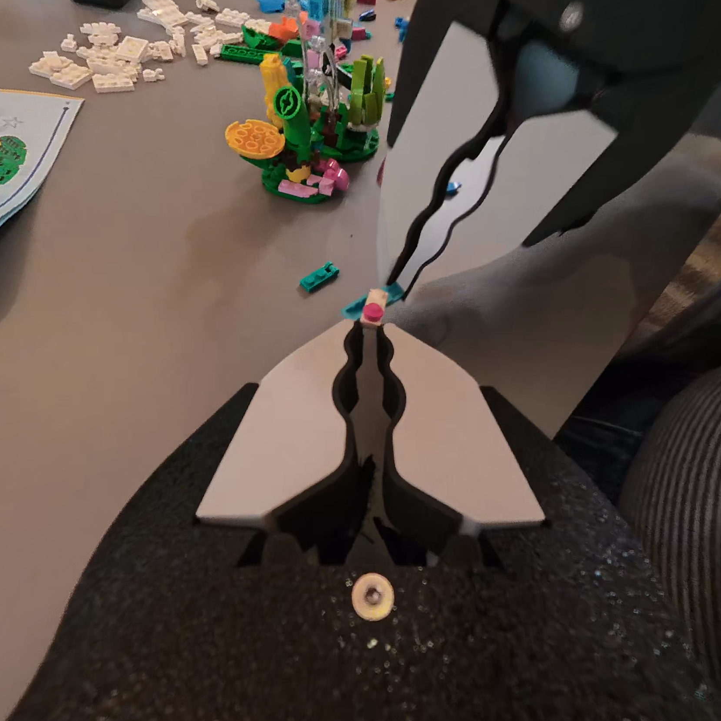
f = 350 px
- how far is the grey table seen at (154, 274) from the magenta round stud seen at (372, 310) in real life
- 5.0 in
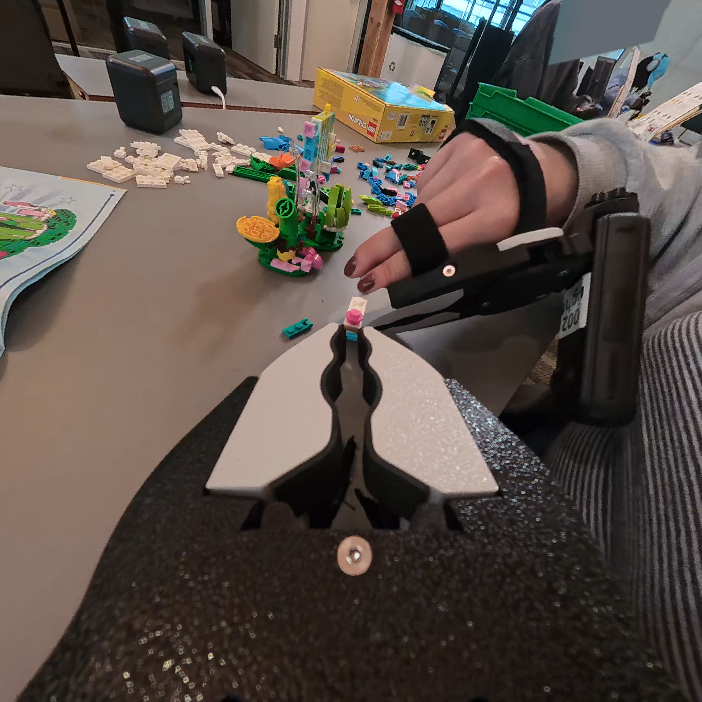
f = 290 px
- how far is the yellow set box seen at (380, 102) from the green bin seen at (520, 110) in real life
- 9.2 in
